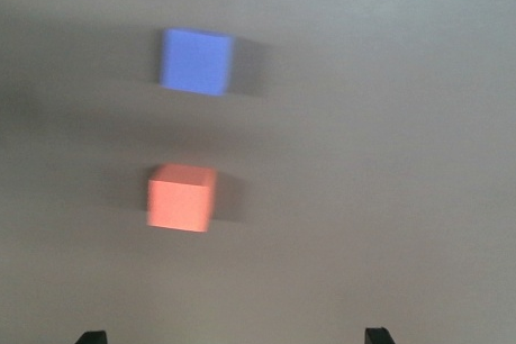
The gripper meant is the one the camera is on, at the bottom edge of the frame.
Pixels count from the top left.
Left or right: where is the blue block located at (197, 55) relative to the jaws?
Hmm, left.
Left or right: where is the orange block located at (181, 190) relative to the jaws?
Hmm, left.
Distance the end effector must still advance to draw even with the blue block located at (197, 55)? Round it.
Close to 30 cm.
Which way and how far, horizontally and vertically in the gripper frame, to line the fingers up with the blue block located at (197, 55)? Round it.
Shift 6 cm to the left and 15 cm up.
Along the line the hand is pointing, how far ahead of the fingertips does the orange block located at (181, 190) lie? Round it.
The orange block located at (181, 190): 34 cm.
